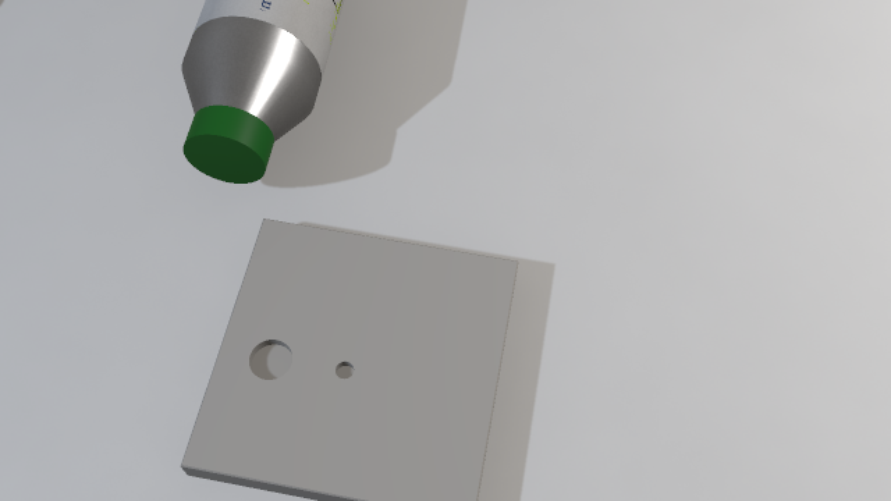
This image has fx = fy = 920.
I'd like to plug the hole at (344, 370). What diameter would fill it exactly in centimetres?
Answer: about 0.6 cm
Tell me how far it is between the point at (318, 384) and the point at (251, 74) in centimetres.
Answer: about 11.2 cm
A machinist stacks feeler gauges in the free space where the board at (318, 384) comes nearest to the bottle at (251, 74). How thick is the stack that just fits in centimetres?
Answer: about 1.5 cm
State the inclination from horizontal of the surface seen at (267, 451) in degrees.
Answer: about 0°
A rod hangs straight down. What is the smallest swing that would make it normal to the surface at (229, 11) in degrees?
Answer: about 15°
